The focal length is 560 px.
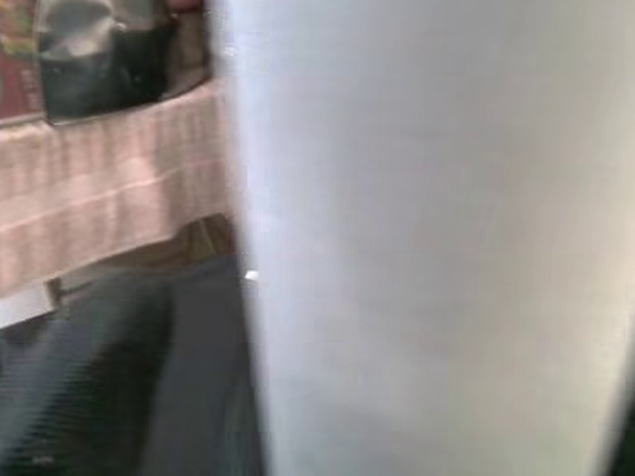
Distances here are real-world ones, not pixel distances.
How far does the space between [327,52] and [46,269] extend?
27.30 inches

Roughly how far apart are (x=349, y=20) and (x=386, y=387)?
4.0 centimetres

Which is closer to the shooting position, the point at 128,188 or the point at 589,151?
the point at 589,151

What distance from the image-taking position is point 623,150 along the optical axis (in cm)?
5.9

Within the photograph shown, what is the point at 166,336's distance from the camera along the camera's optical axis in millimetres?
84

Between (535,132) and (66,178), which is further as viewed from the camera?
(66,178)

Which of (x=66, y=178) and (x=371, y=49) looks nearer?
(x=371, y=49)

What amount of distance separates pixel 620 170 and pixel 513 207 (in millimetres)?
11

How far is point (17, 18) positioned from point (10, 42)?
0.026m

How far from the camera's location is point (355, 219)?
2.41 inches

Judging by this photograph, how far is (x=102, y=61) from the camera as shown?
628mm

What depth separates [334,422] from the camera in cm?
6.7

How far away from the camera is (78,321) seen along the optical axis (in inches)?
2.81

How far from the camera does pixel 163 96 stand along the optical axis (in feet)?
2.279

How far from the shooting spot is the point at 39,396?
60mm

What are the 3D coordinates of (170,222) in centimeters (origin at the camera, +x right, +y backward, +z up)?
(-20.0, -75.3, 2.1)

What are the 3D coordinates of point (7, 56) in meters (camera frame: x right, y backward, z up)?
(-0.331, -0.571, 0.195)

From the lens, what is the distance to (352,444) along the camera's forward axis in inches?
2.68

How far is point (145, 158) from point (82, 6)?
7.53 inches

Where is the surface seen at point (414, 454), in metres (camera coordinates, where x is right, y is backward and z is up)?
(0.011, -0.067, -0.025)
